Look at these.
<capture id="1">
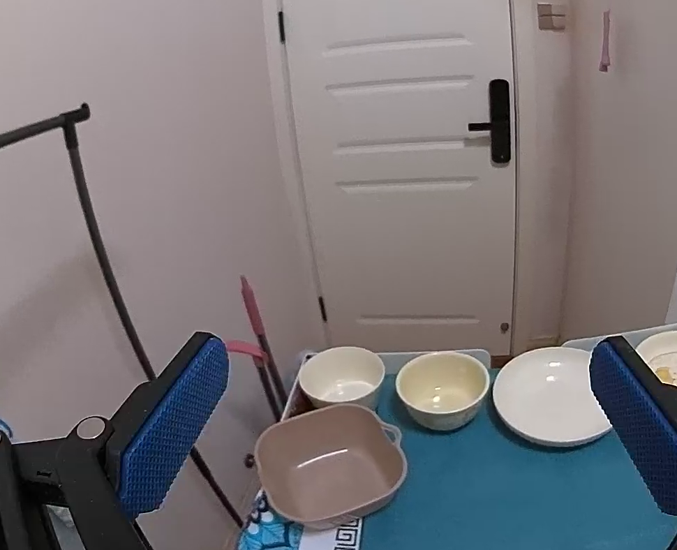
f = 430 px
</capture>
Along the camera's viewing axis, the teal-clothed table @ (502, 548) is 368 mm out.
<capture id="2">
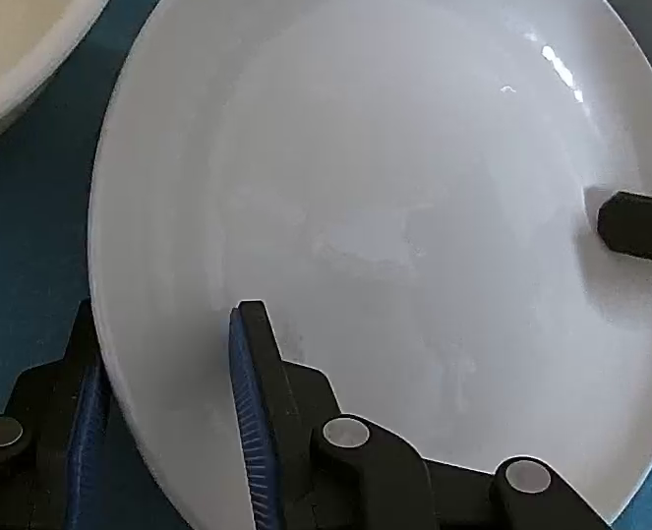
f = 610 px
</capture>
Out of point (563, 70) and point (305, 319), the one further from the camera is point (563, 70).
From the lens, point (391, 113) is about 159 mm away.
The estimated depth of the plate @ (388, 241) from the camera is 158 mm.
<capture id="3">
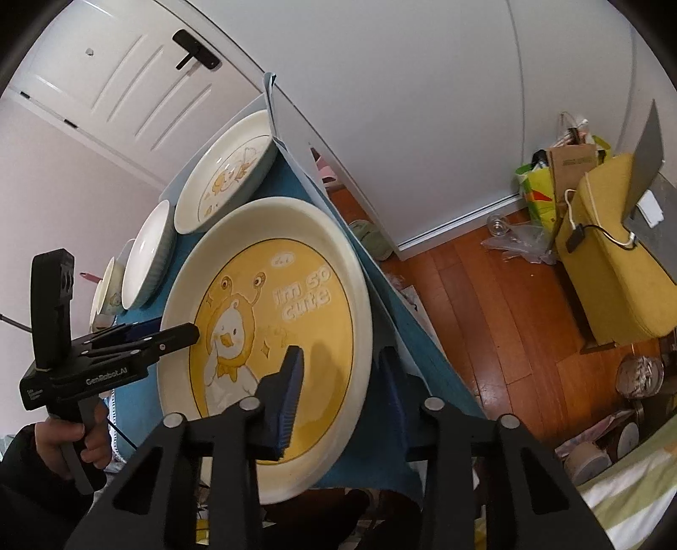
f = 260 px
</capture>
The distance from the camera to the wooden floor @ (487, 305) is 729 mm.
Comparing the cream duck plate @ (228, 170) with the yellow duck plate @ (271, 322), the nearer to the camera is the yellow duck plate.
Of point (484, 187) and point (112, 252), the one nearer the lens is point (484, 187).
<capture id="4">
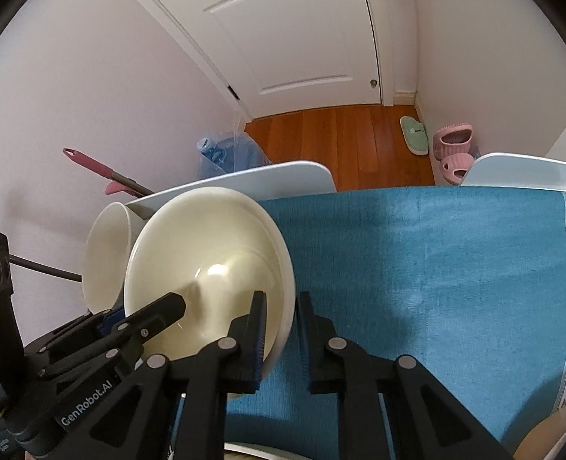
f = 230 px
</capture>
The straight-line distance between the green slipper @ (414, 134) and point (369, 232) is 1085 mm.
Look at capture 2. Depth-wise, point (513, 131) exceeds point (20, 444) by 104 mm.
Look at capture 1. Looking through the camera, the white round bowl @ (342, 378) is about 646 mm away.
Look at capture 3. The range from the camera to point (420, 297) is 837 mm.
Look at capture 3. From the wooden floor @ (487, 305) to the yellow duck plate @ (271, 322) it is 769 mm.
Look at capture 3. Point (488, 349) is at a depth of 684 mm.
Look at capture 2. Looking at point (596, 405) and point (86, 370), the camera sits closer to point (86, 370).
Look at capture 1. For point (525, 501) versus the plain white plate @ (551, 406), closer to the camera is point (525, 501).
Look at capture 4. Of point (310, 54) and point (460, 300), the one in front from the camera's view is point (460, 300).
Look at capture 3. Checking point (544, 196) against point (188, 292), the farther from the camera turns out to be point (544, 196).
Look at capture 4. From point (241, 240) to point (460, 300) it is 154 mm.
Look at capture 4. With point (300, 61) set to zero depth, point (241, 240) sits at -776 mm.
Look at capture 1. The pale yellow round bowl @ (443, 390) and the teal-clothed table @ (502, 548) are 264 mm apart.
